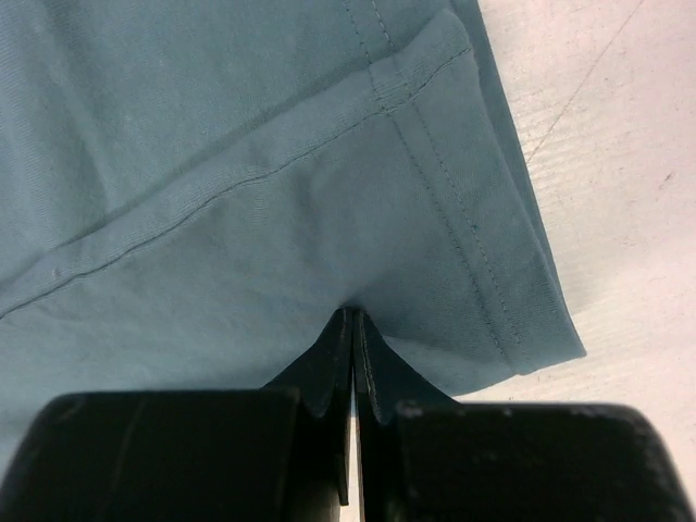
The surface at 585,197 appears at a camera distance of 12.8 cm.
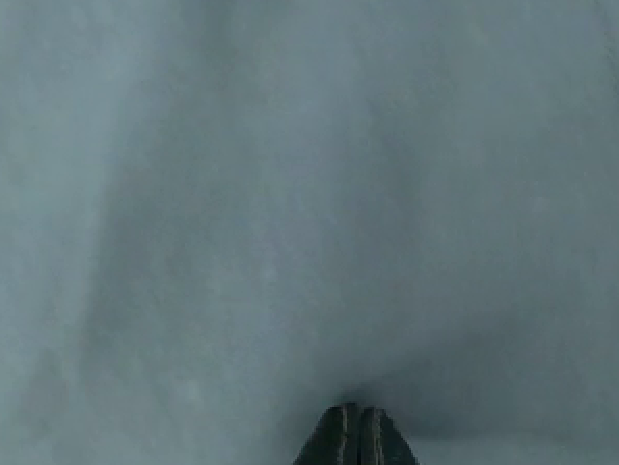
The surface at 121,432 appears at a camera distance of 16.0 cm.
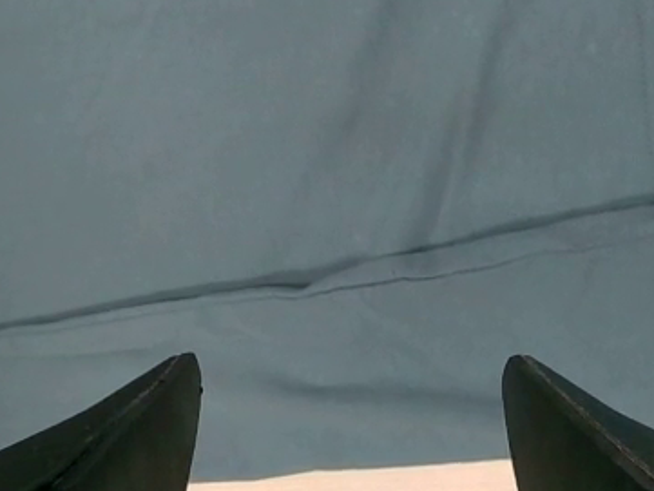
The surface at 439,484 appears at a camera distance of 33.7 cm.
